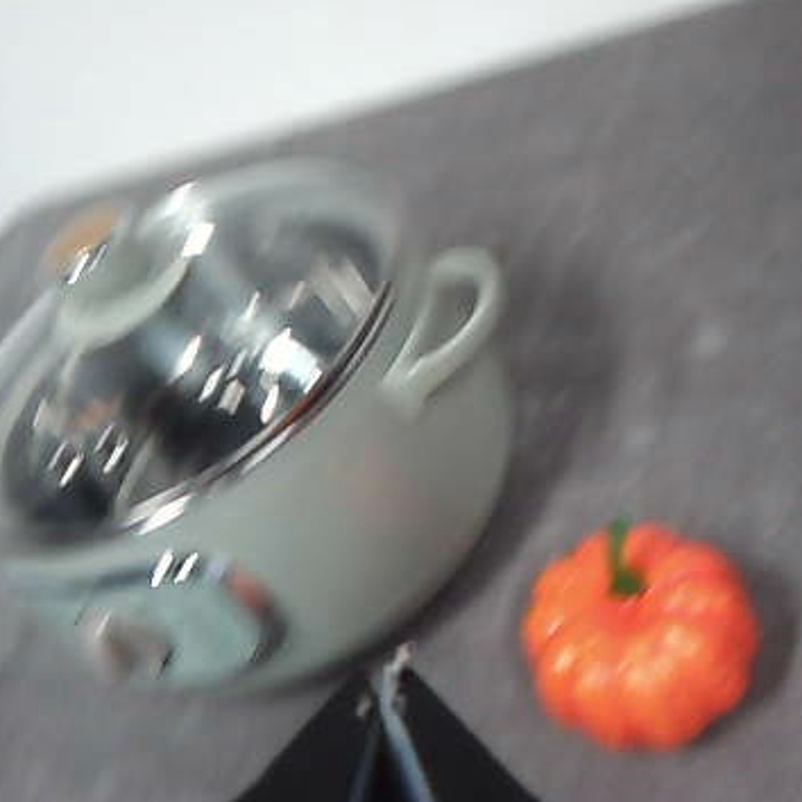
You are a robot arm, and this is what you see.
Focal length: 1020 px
Operator: If you want to line up with the pot seen at (297,361), is it a left or a right move?
Robot: left
Operator: The pot seen at (297,361) is how far from the camera? Give it in cm.
Robot: 55.6
Operator: How much does the wrist need to advance for the fingertips to be even with the orange pumpkin seen at (640,633)? Give it in cm.
Robot: 19.4
